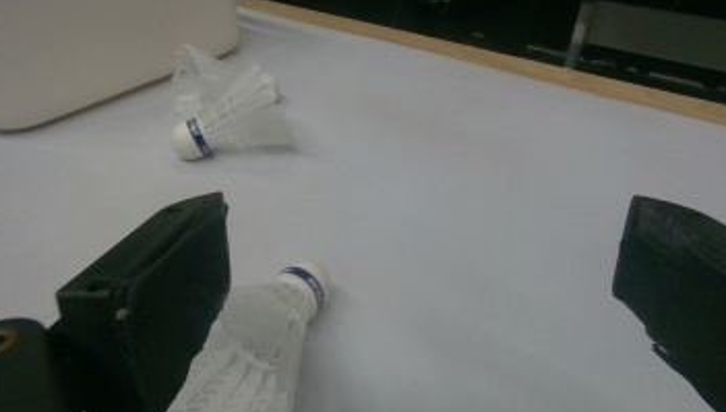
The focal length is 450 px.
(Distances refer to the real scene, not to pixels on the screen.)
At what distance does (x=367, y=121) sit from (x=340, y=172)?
73 mm

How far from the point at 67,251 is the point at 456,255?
0.215 metres

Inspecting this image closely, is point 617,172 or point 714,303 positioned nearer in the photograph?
point 714,303

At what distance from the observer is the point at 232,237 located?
0.867 ft

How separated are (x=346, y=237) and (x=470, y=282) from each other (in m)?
0.075

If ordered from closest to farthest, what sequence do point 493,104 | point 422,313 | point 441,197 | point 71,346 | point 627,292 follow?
point 71,346, point 627,292, point 422,313, point 441,197, point 493,104

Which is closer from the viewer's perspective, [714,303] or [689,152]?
[714,303]

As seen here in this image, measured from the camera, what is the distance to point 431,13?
1781 millimetres

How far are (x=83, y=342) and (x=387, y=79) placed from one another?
392mm

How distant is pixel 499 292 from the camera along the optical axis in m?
0.233

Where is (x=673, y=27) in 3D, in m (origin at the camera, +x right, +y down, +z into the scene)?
(1.063, -0.609, 1.478)

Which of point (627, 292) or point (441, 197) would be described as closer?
point (627, 292)

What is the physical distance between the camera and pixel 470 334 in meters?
0.215

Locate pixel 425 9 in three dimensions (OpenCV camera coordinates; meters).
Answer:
(0.244, -0.769, 1.724)

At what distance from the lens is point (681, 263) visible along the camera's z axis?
0.072 meters

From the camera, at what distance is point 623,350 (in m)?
0.207

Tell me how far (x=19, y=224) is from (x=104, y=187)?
0.049 metres

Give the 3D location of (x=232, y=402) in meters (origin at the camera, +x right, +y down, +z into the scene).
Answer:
(-0.050, 0.075, 0.175)

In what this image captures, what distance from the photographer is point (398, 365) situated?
0.664ft

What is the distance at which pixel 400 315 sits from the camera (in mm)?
223

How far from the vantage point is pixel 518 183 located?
30.3 cm

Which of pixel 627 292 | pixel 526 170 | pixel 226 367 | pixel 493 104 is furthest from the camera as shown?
pixel 493 104

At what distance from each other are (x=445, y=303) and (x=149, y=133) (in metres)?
0.259
